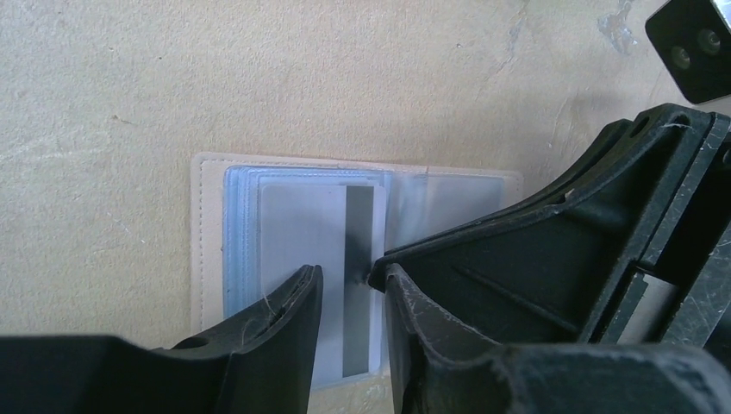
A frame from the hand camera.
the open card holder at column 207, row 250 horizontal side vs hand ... left
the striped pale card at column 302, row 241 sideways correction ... 0.022 metres left
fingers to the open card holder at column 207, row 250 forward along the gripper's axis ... 0.006 metres
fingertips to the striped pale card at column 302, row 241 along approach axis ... 0.018 metres
